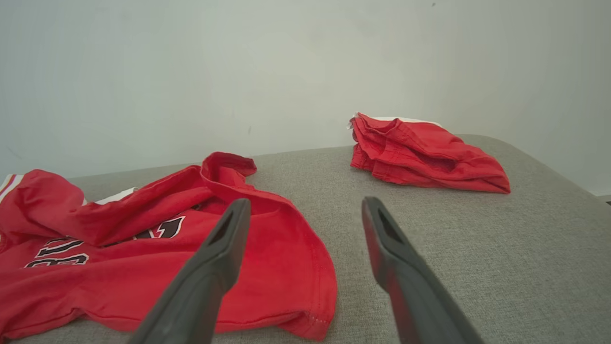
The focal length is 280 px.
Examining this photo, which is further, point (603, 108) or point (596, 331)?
point (603, 108)

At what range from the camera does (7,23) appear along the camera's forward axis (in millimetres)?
505

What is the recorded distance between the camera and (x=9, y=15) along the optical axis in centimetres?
50.0

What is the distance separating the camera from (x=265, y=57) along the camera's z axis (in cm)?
53.2

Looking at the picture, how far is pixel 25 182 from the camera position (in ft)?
1.012

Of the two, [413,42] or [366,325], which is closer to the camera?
[366,325]

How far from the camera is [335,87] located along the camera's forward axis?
0.555 m

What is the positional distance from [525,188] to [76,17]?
0.742 m

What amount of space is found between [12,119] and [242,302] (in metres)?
0.723

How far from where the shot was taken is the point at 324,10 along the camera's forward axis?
495mm

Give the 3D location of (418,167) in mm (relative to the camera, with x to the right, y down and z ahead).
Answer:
(120, -5, 294)

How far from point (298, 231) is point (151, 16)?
502 mm

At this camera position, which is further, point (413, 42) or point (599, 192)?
point (599, 192)

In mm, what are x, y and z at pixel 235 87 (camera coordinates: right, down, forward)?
(-136, -165, 557)

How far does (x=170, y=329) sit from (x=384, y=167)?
27.7 centimetres

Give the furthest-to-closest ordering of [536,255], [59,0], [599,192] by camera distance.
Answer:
1. [599,192]
2. [59,0]
3. [536,255]

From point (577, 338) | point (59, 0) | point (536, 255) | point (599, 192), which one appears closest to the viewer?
point (577, 338)

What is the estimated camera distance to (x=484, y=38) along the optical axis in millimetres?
509

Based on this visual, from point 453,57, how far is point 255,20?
0.374m

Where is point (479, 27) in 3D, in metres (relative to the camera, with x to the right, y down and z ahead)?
(0.318, -0.266, 0.502)

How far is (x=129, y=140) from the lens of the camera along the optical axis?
1.990ft

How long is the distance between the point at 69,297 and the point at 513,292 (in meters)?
0.326

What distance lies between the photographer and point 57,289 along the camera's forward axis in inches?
8.45
